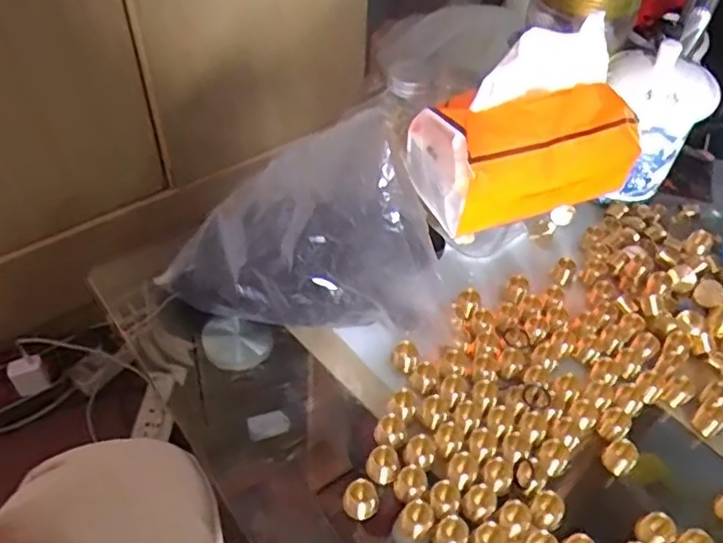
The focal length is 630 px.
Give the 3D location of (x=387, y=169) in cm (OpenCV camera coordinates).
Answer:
(1.4, -5.5, 33.9)

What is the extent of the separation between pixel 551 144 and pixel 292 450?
0.64 m

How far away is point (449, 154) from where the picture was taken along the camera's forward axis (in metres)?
0.45

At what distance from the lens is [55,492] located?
14.17 inches

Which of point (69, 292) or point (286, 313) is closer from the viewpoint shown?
point (286, 313)

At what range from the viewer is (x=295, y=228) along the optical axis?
392mm

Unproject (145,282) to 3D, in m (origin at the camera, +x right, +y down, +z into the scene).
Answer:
(-0.353, 0.017, 1.029)

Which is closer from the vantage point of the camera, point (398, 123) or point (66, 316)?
point (398, 123)

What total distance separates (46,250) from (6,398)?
8.86 inches

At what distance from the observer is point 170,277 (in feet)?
1.57

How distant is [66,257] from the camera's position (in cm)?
88.0

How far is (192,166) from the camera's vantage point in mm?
1047

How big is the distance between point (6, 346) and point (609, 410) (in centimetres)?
87.7

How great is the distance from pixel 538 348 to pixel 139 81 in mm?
530

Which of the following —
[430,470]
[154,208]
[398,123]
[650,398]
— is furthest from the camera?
[154,208]

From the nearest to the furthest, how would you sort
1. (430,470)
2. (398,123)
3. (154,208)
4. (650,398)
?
(430,470) < (650,398) < (398,123) < (154,208)

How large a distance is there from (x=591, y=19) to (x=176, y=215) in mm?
703

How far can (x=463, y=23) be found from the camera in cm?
107.5

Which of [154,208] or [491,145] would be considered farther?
[154,208]

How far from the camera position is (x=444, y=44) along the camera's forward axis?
3.539 feet

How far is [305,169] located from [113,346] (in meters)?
0.78

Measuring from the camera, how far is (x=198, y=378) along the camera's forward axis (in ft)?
3.08

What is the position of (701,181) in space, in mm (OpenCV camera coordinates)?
(350, -93, 639)
